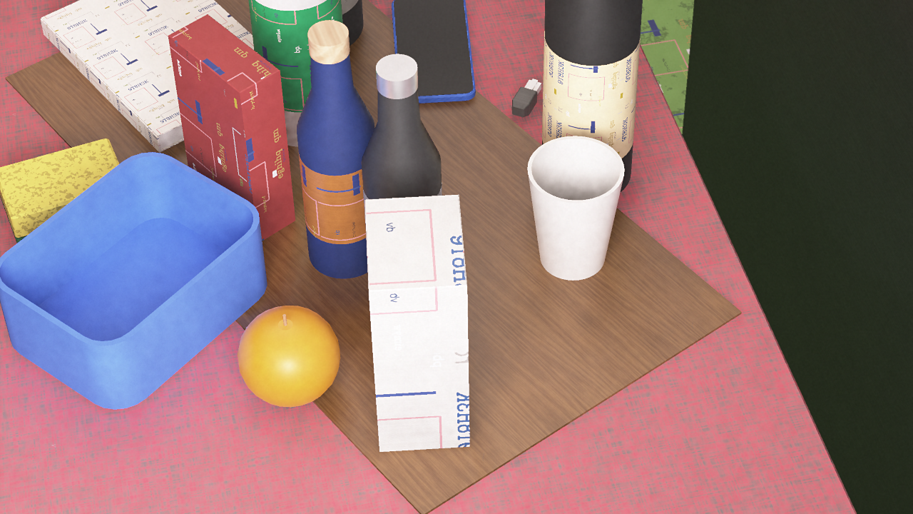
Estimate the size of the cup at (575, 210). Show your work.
Real size ≈ 11.5 cm
Edges: (575, 136), (575, 280)
Size in the image = 280 - 136 = 144 px
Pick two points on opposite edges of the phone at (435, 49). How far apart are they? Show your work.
Real size ≈ 6.7 cm
Edges: (395, 54), (470, 45)
Size in the image = √((470 - 395)² + (54 - 45)²) = 76 px
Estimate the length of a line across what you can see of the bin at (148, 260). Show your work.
Real size ≈ 20.2 cm
Edges: (33, 362), (229, 190)
Size in the image = √((229 - 33)² + (362 - 190)²) = 261 px
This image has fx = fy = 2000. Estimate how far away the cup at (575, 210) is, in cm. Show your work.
Distance = focal length × real size / size in the image = 2000 × 11.5 / 144 = 159.7 cm
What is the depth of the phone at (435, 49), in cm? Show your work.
Distance = focal length × real size / size in the image = 2000 × 6.7 / 76 = 176.3 cm
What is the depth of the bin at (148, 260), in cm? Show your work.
Distance = focal length × real size / size in the image = 2000 × 20.2 / 261 = 154.8 cm
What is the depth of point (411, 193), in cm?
148.9
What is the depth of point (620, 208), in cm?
166.6
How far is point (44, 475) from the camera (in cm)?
148.1
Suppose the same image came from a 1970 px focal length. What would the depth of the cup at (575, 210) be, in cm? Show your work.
Distance = focal length × real size / size in the image = 1970 × 11.5 / 144 = 157.3 cm
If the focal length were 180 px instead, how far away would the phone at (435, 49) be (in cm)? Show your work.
Distance = focal length × real size / size in the image = 180 × 6.7 / 76 = 15.9 cm
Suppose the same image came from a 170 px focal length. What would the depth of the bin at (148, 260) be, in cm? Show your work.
Distance = focal length × real size / size in the image = 170 × 20.2 / 261 = 13.2 cm
